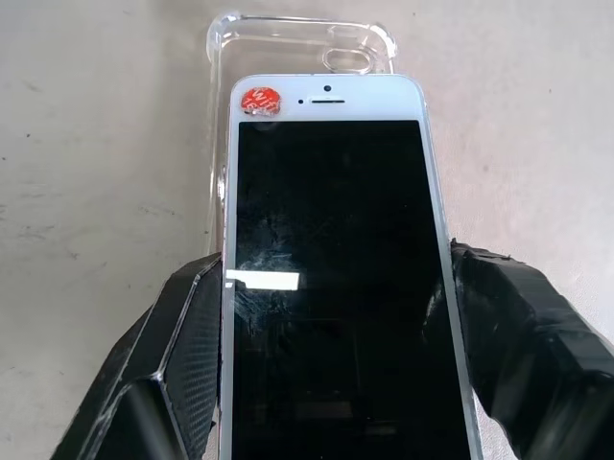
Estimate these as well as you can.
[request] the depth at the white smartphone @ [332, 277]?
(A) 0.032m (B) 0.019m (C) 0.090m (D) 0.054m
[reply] C
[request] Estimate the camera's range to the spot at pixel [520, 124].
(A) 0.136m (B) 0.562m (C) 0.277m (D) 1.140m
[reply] A
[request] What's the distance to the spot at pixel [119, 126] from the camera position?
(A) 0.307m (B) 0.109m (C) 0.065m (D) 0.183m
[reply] B
